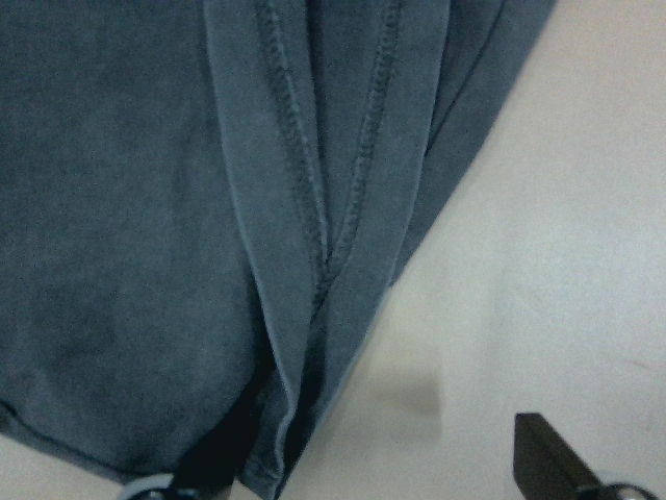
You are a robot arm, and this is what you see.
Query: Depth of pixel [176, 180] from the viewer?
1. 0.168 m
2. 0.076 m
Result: 1
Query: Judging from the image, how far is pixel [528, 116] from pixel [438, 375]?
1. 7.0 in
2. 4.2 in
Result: 2
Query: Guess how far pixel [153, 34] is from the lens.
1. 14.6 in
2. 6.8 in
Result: 2
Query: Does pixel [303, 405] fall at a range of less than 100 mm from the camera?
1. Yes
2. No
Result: 2
